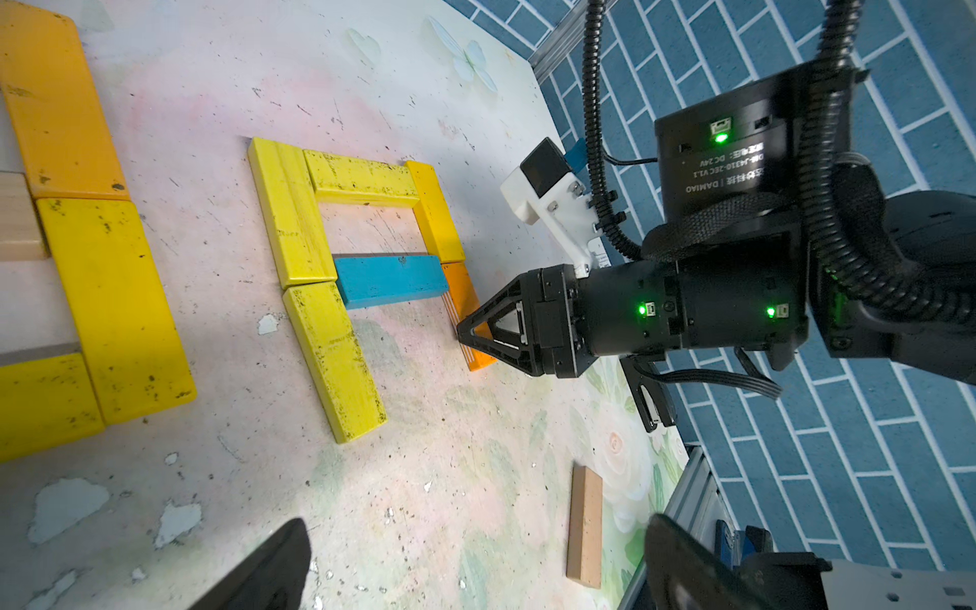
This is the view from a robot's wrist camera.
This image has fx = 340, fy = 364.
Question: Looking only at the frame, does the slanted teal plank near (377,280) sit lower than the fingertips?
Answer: No.

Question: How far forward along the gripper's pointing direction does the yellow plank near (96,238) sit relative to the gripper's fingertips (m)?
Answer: 0.085 meters.

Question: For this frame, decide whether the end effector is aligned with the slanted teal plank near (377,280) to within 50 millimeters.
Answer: No.

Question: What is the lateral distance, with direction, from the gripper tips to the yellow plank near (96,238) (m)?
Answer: Left: 0.163 meters.

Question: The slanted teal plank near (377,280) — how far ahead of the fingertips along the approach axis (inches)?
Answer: 6.4 inches.

